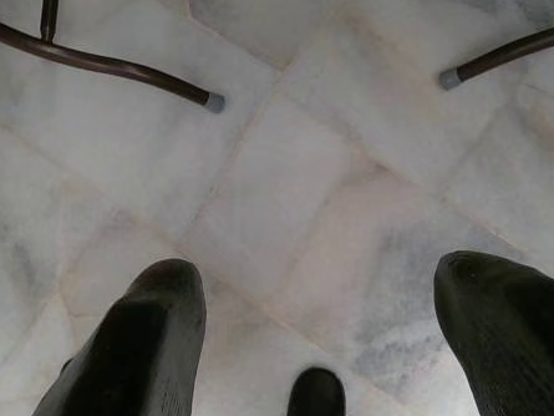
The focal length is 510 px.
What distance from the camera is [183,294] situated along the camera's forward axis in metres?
0.08

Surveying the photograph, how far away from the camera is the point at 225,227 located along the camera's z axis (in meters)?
0.69

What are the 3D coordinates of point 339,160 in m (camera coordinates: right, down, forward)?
(0.085, -0.064, 0.692)

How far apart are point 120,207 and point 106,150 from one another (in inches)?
3.54

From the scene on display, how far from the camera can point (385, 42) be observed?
2.380 ft

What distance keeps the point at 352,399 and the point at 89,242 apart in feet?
1.36

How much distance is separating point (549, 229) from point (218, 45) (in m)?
0.52

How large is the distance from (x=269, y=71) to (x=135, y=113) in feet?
0.67

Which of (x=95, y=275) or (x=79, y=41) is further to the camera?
(x=79, y=41)

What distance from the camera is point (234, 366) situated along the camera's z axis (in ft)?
2.10

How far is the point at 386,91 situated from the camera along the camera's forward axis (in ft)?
2.32

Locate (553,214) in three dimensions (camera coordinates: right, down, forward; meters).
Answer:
(0.355, 0.009, 0.648)

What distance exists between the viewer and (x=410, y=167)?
67.9 centimetres

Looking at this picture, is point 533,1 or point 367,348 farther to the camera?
point 533,1

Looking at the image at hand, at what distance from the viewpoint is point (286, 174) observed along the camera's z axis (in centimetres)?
69.4

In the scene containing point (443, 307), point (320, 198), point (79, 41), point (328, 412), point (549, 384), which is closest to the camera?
point (549, 384)

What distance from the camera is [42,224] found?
2.336 feet

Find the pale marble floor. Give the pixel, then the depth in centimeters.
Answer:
(345, 156), 69.2 centimeters
